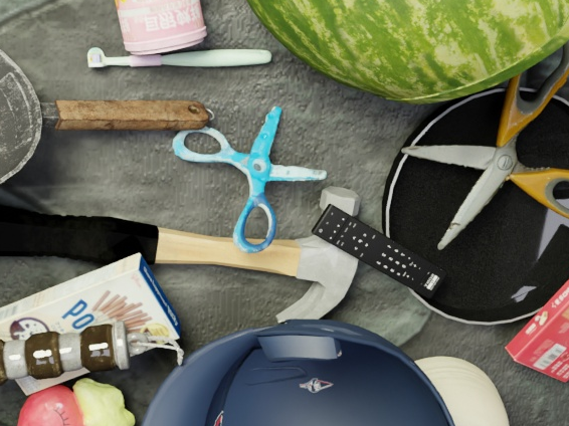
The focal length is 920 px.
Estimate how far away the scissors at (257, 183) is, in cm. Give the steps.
Edges: (182, 131), (261, 251)
Physical size across the view ≈ 12.3 cm
Apparent size = √((261 − 182)² + (251 − 131)²) = 144 px
Depth = focal length × physical size / apparent size = 920 × 12.3 / 144 = 78.6 cm
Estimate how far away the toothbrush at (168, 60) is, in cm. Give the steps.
Edges: (87, 57), (272, 57)
Physical size across the view ≈ 15.5 cm
Apparent size = 272 − 87 = 185 px
Depth = focal length × physical size / apparent size = 920 × 15.5 / 185 = 77.1 cm
